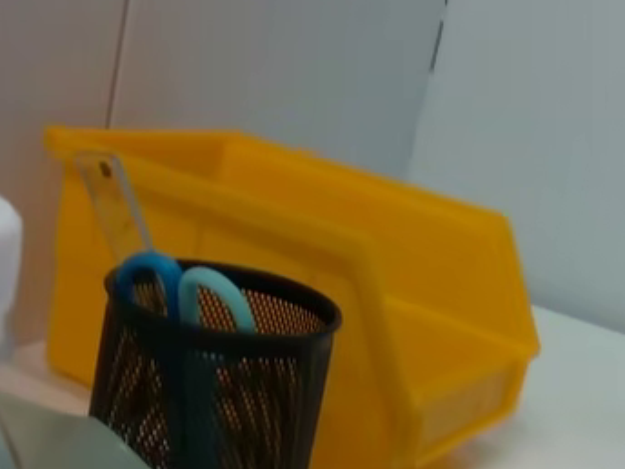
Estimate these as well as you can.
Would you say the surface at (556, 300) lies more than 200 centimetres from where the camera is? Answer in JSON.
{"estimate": false}
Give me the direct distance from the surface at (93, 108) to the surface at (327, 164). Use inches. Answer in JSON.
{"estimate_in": 5}
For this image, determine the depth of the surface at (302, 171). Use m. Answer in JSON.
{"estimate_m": 0.62}
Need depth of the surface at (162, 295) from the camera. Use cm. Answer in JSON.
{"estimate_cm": 39}
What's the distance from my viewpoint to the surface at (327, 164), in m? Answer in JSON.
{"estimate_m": 0.62}
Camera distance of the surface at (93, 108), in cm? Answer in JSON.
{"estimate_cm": 59}
